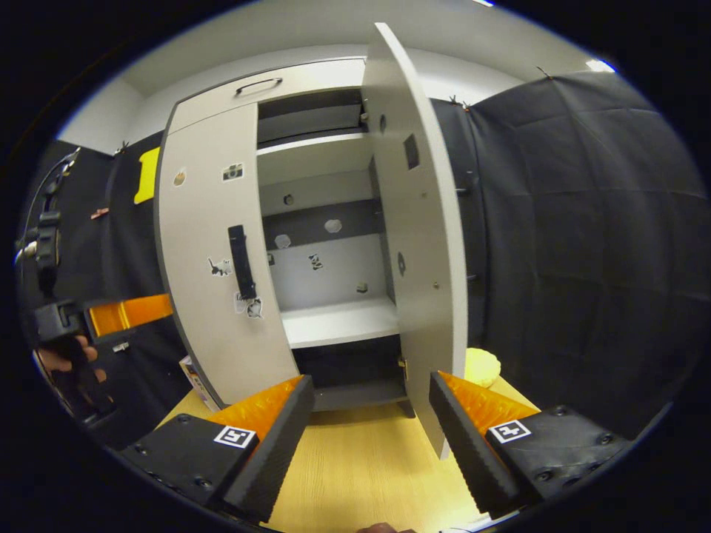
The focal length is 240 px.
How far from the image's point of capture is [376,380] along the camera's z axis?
0.55m

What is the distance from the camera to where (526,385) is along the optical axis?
2.372 ft

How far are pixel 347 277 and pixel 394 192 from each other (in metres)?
0.39

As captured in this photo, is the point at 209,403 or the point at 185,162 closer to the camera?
the point at 185,162

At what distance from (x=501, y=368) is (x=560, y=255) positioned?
26.07 inches

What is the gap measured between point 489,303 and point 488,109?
107.1 centimetres

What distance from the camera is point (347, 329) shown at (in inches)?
18.45

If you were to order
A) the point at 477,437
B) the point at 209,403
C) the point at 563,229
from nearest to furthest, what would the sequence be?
the point at 477,437, the point at 209,403, the point at 563,229

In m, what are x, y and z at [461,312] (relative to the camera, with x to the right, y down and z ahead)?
(0.086, 0.043, 0.177)

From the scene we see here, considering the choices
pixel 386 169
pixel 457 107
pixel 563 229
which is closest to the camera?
pixel 386 169

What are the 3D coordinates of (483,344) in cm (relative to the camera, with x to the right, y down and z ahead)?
(63.5, 43.9, 99.5)

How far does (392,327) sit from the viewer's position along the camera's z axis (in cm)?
44.5

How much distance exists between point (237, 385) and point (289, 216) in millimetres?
510

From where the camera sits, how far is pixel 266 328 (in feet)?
1.28

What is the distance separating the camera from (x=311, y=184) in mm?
629

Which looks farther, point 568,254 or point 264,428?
point 568,254

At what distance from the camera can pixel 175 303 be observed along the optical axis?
37.5 centimetres

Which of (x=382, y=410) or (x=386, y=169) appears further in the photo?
(x=382, y=410)

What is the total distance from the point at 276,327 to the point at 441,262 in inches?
12.52

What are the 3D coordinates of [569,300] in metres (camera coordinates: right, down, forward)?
(0.760, 0.134, 0.580)

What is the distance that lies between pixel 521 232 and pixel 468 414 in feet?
3.11

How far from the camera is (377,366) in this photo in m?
0.61

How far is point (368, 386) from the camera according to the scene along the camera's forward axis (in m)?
0.53
